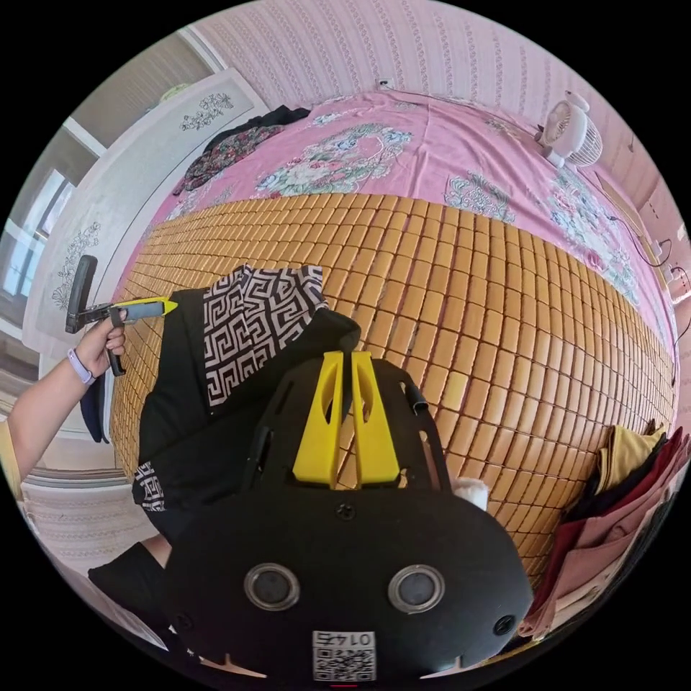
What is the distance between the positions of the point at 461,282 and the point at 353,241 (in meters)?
0.148

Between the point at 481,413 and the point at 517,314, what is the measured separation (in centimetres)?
12.1

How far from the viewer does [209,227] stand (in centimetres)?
36.5

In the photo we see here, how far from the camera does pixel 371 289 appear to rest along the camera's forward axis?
0.752 feet

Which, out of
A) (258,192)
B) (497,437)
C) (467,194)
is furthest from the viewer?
(258,192)

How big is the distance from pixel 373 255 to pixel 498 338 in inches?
7.01

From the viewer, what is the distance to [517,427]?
16.0 cm

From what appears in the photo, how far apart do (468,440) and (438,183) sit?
376 mm

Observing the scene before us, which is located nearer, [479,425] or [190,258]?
[479,425]

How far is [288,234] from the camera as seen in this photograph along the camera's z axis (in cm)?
28.5

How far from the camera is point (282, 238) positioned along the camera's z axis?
28.6cm

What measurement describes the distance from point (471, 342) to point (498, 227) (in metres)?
0.186

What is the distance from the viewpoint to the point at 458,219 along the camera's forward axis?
0.221m

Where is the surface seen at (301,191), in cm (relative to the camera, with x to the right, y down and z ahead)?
(-8.7, -31.2, 30.9)

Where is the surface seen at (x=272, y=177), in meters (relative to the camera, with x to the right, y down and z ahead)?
(-0.181, -0.424, 0.357)

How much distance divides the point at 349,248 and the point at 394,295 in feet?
0.309

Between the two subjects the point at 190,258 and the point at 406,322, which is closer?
the point at 406,322

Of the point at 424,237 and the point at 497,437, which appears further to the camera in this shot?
the point at 424,237

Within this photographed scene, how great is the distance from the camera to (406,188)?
0.252 meters

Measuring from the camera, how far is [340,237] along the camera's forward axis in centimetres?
25.7

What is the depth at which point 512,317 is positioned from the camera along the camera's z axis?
0.600ft

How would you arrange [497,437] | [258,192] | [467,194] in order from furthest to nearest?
1. [258,192]
2. [467,194]
3. [497,437]

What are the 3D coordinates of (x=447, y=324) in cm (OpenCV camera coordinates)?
(10.7, -3.2, 20.0)
